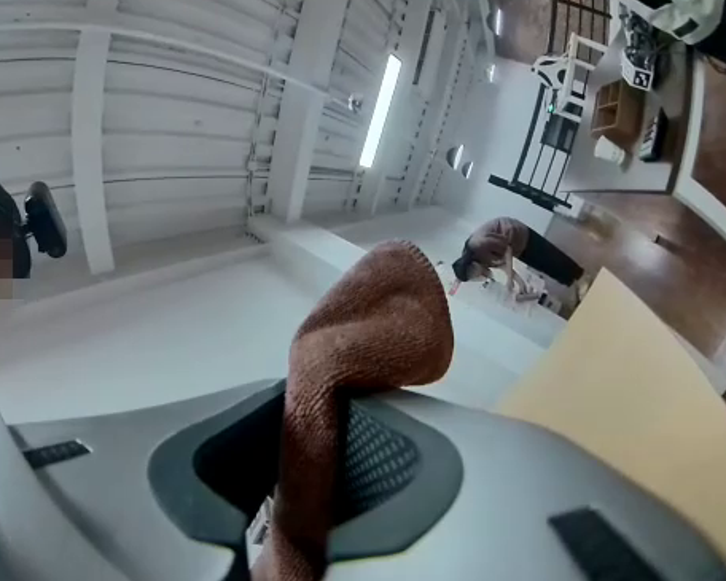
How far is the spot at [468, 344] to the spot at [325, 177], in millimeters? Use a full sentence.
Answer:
The segment joining the spot at [468, 344] and the spot at [325, 177] has a length of 2439 mm.
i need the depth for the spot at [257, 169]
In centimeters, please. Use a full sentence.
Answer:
Along the camera's viewing axis, the spot at [257, 169] is 186.0 cm out.
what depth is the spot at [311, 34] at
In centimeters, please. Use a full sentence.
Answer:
The depth of the spot at [311, 34] is 124.9 cm.
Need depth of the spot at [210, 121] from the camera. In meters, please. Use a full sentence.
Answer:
The spot at [210, 121] lies at roughly 1.260 m from the camera.
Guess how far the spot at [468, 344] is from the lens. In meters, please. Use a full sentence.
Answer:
Seen from the camera, the spot at [468, 344] lies at a depth of 1.467 m.
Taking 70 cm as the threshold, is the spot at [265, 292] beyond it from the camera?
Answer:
Yes.
